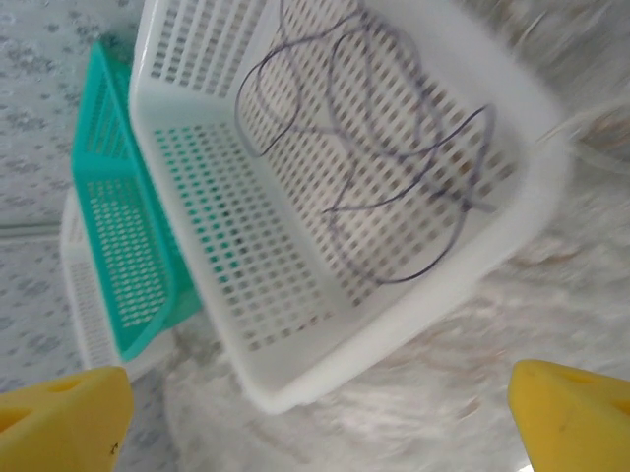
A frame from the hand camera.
**how much left or right till im lined up with the white basket at column 302, row 324
Roughly is fine.**
1 centimeter left.

**How far in front of the end effector tip, along its axis, is the white basket at column 302, row 324? Roughly is fine.**
19 centimeters.

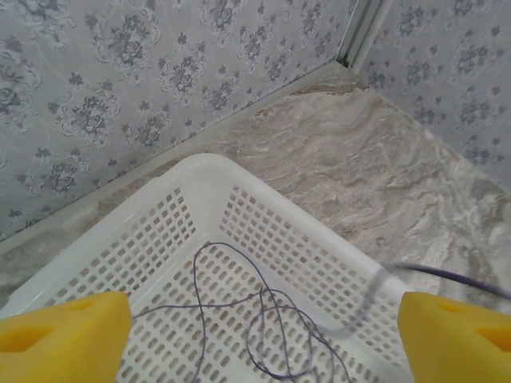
**how much left or right till im lined up with the white basket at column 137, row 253
Roughly is fine.**
12 centimeters left.

**How far in front of the end effector tip, along its axis, is the white basket? Roughly is fine.**
17 centimeters.

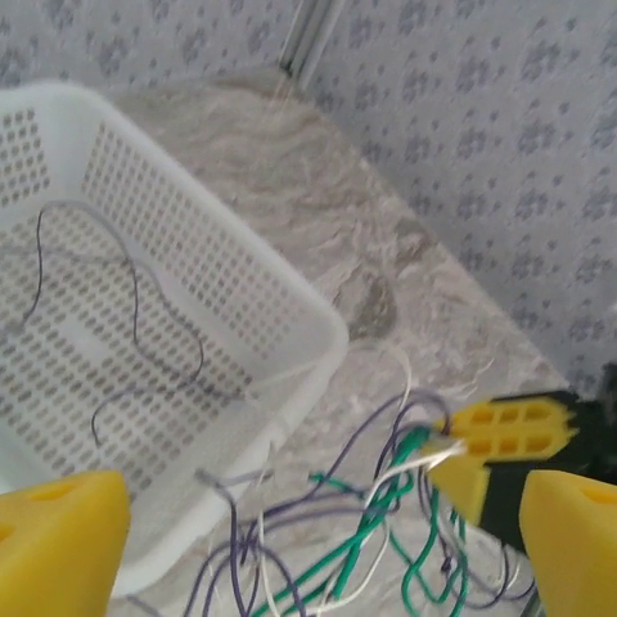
**how much left or right till im lined up with the white basket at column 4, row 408
Roughly is fine.**
24 centimeters left.

**How far in front of the end effector tip, along its axis, is the white basket? Roughly is fine.**
24 centimeters.

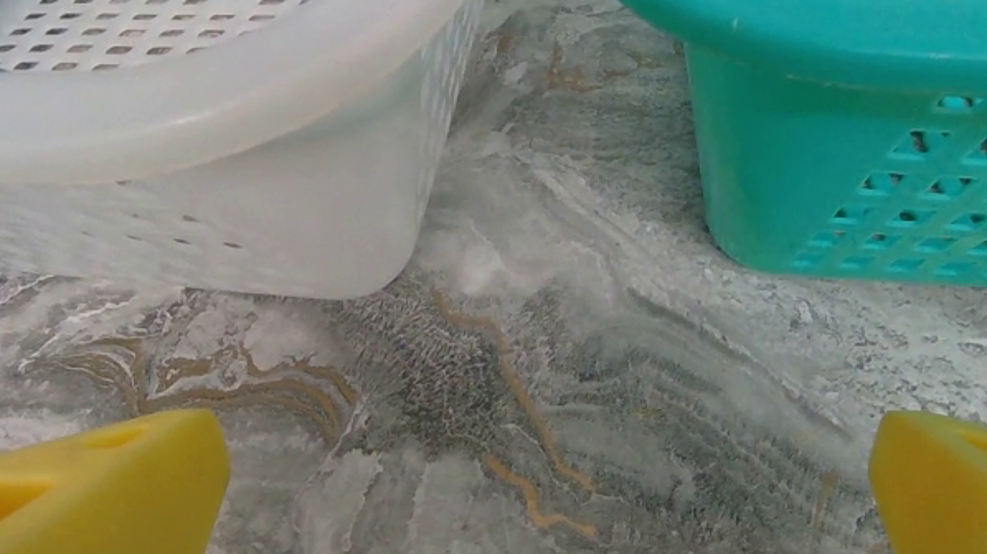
**how much left or right till im lined up with the white basket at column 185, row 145
Roughly is fine.**
3 centimeters left.

